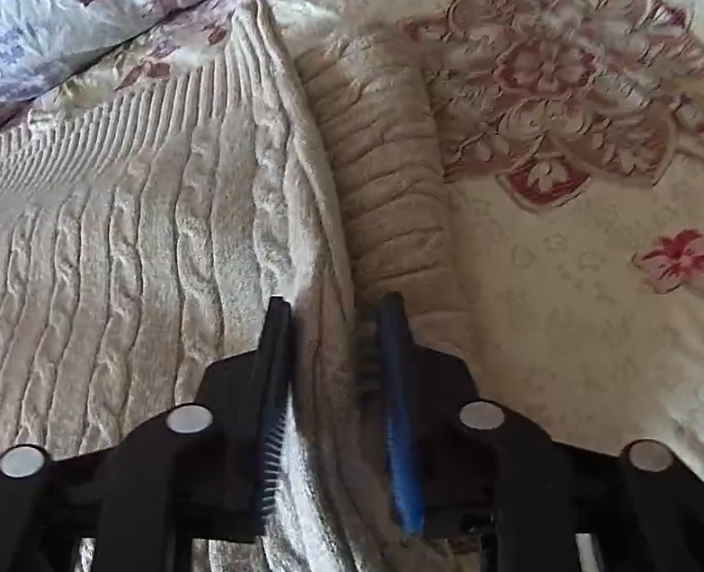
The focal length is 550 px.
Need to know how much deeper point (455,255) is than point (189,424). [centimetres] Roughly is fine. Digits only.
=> 8
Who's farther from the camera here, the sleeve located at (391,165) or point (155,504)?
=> sleeve located at (391,165)
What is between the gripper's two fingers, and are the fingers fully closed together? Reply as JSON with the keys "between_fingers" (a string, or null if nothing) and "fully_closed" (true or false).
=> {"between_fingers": "a fold of beige knitted fabric", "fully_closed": false}
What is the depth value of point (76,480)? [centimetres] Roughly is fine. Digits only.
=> 7
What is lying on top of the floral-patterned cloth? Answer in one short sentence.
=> A beige cable-knit garment is lying on the floral-patterned cloth.
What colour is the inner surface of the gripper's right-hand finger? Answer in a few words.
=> Blue
